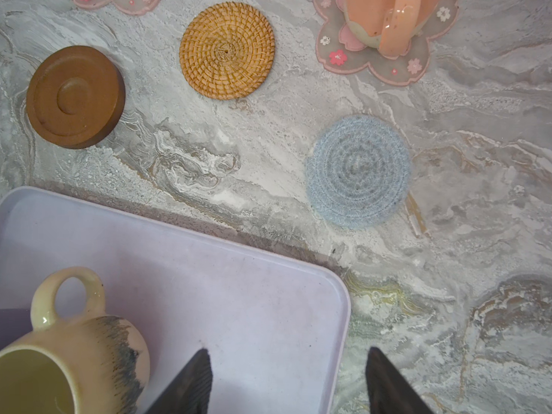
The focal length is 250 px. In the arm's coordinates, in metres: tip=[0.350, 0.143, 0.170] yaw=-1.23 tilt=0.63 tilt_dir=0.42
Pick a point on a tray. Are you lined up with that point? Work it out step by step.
Tray: at (208, 292)
Where the gripper would land if lowered vertically: (295, 303)
Offset right in the image ≈ -0.087 m
Offset up in the image ≈ 0.009 m
Image right, in the arm's axes = (cos(yaw), sin(yaw)) = (cos(-1.23), sin(-1.23)) = (0.334, -0.942)
Image up, in the arm's axes = (-sin(yaw), cos(yaw)) = (0.942, 0.334)
Move = offset right × image right + offset up × image up = -0.087 × (0.334, -0.942) + 0.009 × (0.942, 0.334) = (-0.021, 0.085) m
New position = tip + move = (0.350, 0.143) + (-0.021, 0.085) = (0.329, 0.228) m
Length of the move = √((-0.021)² + 0.085²) = 0.088 m
Lined up (within 0.02 m)? 0.088 ≥ 0.02, so no
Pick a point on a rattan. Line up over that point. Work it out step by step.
Rattan: at (228, 39)
Where the gripper would land if lowered vertically: (295, 303)
Offset right in the image ≈ -0.073 m
Offset up in the image ≈ 0.264 m
Image right, in the arm's axes = (cos(yaw), sin(yaw)) = (cos(-1.23), sin(-1.23)) = (0.334, -0.942)
Image up, in the arm's axes = (-sin(yaw), cos(yaw)) = (0.942, 0.334)
Move = offset right × image right + offset up × image up = -0.073 × (0.334, -0.942) + 0.264 × (0.942, 0.334) = (0.224, 0.157) m
New position = tip + move = (0.350, 0.143) + (0.224, 0.157) = (0.574, 0.300) m
Length of the move = √(0.224² + 0.157²) = 0.274 m
Lined up before moving (within 0.02 m)? 0.274 ≥ 0.02, so no
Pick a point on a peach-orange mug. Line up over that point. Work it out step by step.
Peach-orange mug: at (385, 22)
Where the gripper would land if lowered vertically: (295, 303)
Offset right in the image ≈ 0.076 m
Offset up in the image ≈ 0.216 m
Image right, in the arm's axes = (cos(yaw), sin(yaw)) = (cos(-1.23), sin(-1.23)) = (0.334, -0.942)
Image up, in the arm's axes = (-sin(yaw), cos(yaw)) = (0.942, 0.334)
Move = offset right × image right + offset up × image up = 0.076 × (0.334, -0.942) + 0.216 × (0.942, 0.334) = (0.229, 0.001) m
New position = tip + move = (0.350, 0.143) + (0.229, 0.001) = (0.579, 0.144) m
Length of the move = √(0.229² + 0.001²) = 0.229 m
Lined up before moving (within 0.02 m)? 0.229 ≥ 0.02, so no
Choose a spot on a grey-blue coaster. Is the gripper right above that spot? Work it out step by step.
Grey-blue coaster: at (357, 164)
Where the gripper would land if lowered vertically: (295, 303)
Offset right in the image ≈ 0.063 m
Offset up in the image ≈ 0.128 m
Image right, in the arm's axes = (cos(yaw), sin(yaw)) = (cos(-1.23), sin(-1.23)) = (0.334, -0.942)
Image up, in the arm's axes = (-sin(yaw), cos(yaw)) = (0.942, 0.334)
Move = offset right × image right + offset up × image up = 0.063 × (0.334, -0.942) + 0.128 × (0.942, 0.334) = (0.142, -0.017) m
New position = tip + move = (0.350, 0.143) + (0.142, -0.017) = (0.492, 0.126) m
Length of the move = √(0.142² + (-0.017)²) = 0.143 m
Lined up (within 0.02 m)? 0.143 ≥ 0.02, so no
